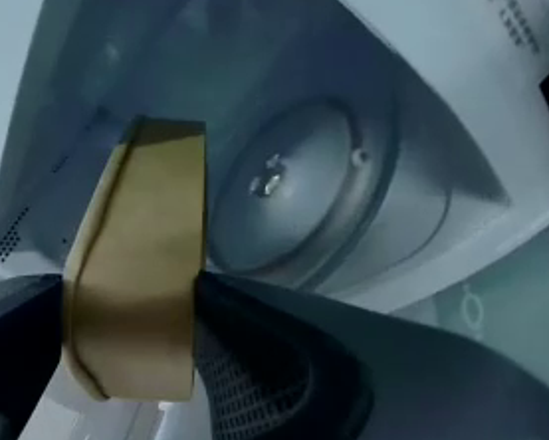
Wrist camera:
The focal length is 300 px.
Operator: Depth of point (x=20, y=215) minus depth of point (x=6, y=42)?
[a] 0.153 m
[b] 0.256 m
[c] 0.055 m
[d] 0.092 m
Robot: a
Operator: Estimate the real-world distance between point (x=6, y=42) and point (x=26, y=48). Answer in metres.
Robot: 0.008 m
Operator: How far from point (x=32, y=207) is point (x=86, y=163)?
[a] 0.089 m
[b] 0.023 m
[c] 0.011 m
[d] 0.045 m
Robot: a
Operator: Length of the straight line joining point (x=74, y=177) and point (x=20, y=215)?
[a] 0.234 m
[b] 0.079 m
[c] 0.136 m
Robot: b
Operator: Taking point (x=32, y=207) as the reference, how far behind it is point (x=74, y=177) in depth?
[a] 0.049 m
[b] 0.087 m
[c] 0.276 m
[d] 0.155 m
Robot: a
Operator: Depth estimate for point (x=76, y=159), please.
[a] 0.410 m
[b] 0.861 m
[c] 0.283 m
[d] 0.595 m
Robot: c
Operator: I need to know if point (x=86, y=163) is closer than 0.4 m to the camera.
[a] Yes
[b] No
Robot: a
